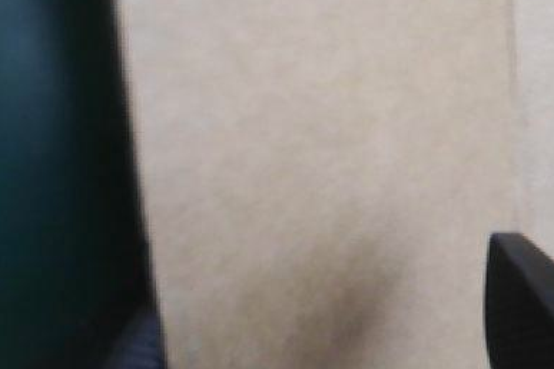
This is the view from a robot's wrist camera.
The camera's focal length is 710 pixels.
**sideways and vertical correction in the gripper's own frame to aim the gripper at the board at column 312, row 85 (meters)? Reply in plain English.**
The in-plane displacement from the gripper axis to the board at column 312, row 85 amounts to 0.005 m left and 0.034 m up.

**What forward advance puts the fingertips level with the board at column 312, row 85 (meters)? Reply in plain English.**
The along-axis distance from the fingertips to the board at column 312, row 85 works out to 0.008 m.

